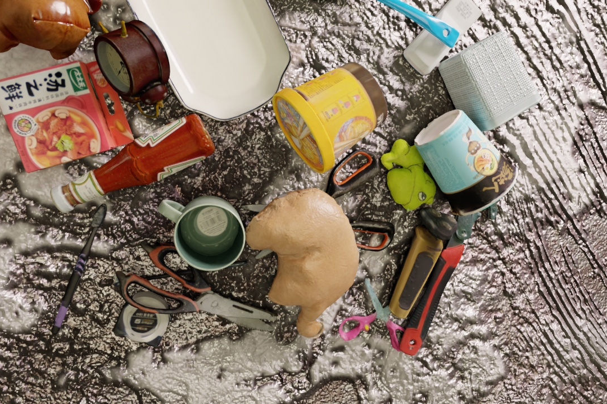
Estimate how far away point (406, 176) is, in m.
0.736
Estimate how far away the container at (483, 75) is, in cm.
73.1
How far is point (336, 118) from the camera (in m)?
0.620
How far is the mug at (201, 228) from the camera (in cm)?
65.8
